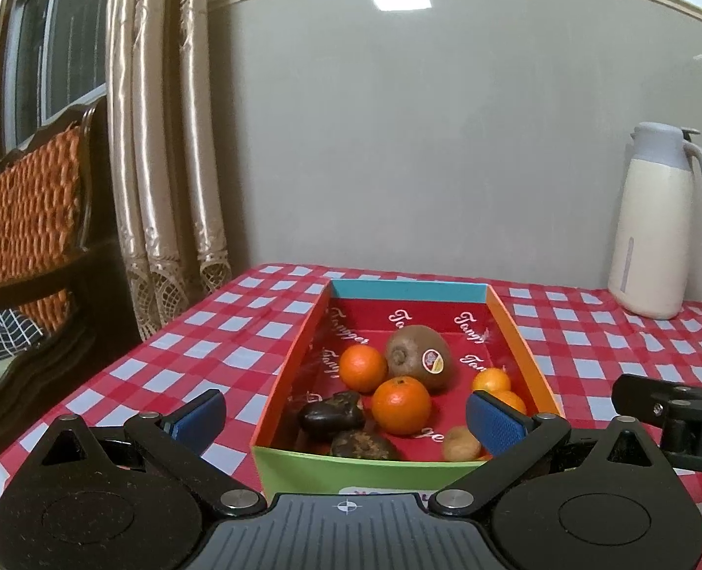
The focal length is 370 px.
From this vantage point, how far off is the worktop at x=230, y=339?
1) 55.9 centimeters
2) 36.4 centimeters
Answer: 2
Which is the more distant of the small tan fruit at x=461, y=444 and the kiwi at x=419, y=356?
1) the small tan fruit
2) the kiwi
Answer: 2
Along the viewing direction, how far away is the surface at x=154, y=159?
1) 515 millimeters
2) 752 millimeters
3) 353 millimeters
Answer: 1
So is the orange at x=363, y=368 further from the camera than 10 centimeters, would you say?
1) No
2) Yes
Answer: 2
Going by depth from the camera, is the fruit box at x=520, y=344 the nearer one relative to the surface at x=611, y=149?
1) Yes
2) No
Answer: 1
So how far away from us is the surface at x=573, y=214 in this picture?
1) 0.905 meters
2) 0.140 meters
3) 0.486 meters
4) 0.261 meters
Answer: 3
